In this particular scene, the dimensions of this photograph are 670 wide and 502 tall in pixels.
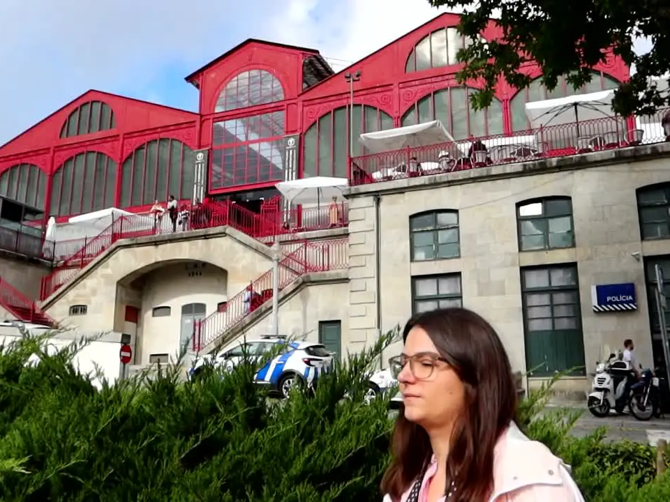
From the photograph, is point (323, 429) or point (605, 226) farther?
point (605, 226)

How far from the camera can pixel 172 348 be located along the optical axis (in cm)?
2640

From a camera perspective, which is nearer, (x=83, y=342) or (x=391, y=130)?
(x=83, y=342)

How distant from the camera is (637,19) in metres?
9.71

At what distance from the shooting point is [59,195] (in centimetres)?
3237

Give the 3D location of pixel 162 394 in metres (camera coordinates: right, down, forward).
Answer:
(-0.88, 0.73, 3.04)

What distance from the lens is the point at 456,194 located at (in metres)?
18.7

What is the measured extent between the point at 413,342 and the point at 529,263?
16.4 m

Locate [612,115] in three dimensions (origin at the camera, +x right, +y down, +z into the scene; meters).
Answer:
(9.96, -4.87, 21.27)

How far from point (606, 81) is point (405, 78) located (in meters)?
8.41

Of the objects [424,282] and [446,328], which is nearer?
[446,328]

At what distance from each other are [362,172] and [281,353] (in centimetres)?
1748

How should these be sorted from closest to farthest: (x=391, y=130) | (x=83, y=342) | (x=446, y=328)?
(x=446, y=328) < (x=83, y=342) < (x=391, y=130)

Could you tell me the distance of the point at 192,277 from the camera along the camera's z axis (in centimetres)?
2618

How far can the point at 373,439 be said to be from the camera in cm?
320

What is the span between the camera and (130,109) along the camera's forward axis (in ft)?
107

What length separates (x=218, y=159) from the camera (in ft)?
98.1

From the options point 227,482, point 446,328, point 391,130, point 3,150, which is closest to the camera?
point 446,328

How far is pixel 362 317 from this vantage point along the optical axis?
18.8m

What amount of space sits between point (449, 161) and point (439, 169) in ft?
1.50

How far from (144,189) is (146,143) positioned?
101 inches

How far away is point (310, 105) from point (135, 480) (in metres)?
27.3

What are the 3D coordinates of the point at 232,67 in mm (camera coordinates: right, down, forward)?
(-5388, -9630, 31269)
